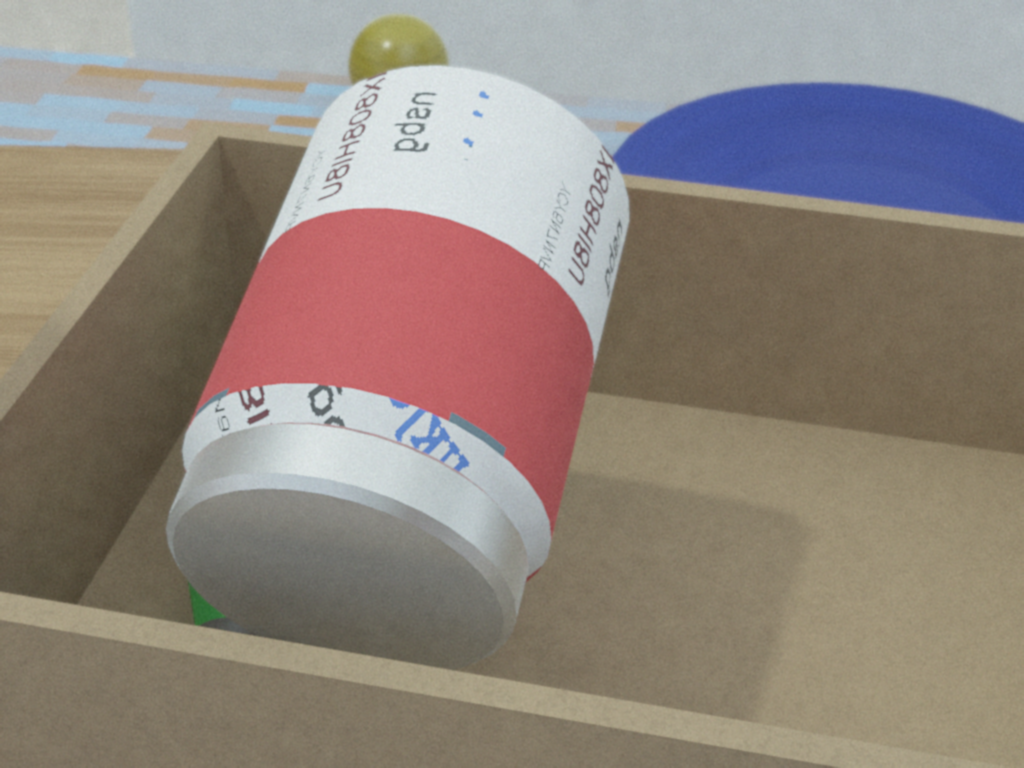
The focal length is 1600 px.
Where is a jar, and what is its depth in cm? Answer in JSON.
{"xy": [406, 373], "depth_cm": 29.4}
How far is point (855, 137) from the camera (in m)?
0.610
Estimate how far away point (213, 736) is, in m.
0.311
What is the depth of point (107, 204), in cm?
57.4
